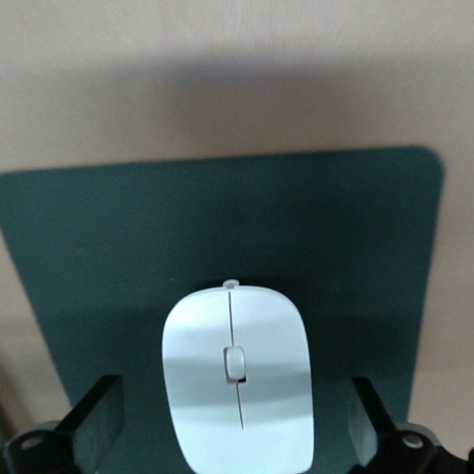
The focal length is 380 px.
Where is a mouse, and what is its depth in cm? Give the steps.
Position in the image: (234, 343)
Opposite edges: (165, 382), (310, 373)
Span in pixels = sqrt((310 - 165)^2 + (382 - 373)^2) = 145 px
True span: about 5.9 cm
Depth = focal length * true span / span in pixels = 380 * 5.9 / 145 = 15.5 cm
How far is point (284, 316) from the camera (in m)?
0.153
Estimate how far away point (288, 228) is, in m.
0.146
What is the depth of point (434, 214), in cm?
14.4
